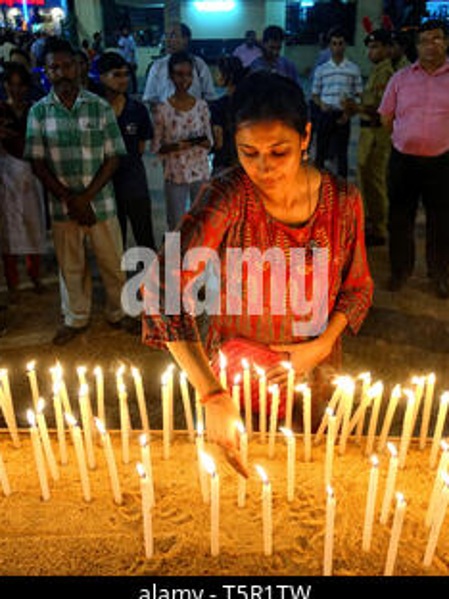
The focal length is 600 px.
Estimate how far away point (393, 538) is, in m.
1.423
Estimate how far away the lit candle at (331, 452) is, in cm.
174.7
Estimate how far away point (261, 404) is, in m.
2.026
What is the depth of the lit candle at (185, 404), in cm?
207.6
